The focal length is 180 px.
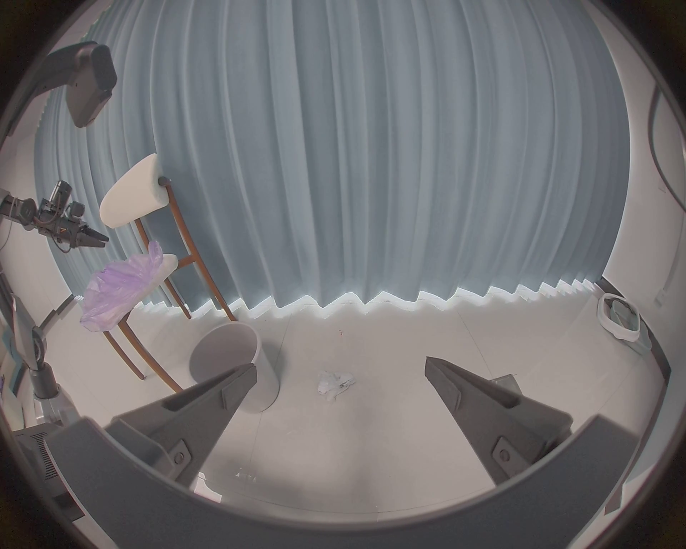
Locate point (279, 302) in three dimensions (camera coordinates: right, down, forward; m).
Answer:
(-0.299, 0.130, 0.854)

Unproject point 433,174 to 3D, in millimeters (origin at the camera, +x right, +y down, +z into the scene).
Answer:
(304, -335, 534)

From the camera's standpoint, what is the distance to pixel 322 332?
0.77 m

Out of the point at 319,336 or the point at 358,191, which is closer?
the point at 358,191

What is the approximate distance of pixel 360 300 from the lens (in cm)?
92.8

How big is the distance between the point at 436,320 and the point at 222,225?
1002 millimetres

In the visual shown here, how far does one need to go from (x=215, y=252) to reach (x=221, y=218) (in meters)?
0.24

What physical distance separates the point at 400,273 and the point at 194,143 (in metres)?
0.97

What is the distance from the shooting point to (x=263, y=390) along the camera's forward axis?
455 millimetres

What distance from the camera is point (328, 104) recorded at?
47.2 centimetres

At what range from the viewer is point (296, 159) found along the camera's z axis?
0.52m

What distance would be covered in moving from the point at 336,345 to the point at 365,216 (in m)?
0.50

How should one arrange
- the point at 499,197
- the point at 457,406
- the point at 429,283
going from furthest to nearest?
the point at 429,283 → the point at 499,197 → the point at 457,406

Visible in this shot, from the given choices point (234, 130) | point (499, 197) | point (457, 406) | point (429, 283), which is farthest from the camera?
point (429, 283)

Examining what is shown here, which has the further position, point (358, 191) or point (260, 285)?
point (260, 285)

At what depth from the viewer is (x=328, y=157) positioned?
0.57 meters

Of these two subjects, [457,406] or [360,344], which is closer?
[457,406]

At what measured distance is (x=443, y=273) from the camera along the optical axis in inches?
31.07

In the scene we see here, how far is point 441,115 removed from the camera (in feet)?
1.44

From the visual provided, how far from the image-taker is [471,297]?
2.845 ft

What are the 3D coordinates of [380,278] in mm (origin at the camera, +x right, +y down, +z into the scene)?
(179, 14, 855)

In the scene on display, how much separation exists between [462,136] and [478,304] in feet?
2.52

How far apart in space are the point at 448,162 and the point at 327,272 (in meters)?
0.64
